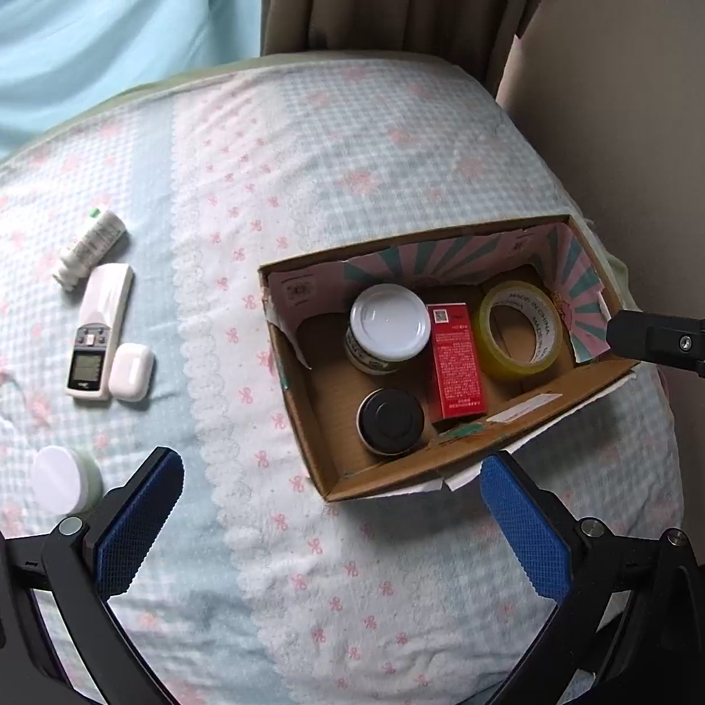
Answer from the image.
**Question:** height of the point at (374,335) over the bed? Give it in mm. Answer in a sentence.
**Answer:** Its height is 51 mm.

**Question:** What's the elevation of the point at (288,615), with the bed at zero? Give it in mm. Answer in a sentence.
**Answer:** Its height is 0 mm.

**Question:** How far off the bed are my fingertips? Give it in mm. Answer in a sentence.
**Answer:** The tips are 184 mm up.

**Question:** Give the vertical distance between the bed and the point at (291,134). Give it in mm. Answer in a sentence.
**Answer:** It's 0 mm up.

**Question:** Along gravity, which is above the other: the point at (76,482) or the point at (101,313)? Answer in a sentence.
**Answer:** The point at (76,482) is higher.

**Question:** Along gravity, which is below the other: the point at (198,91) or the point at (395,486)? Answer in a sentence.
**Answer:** The point at (198,91) is lower.

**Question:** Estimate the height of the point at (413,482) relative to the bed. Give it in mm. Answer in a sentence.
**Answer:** It's 84 mm up.

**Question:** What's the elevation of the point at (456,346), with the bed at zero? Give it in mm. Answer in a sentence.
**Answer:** Its height is 35 mm.

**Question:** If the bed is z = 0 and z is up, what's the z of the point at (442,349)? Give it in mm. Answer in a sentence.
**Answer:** It's 35 mm up.

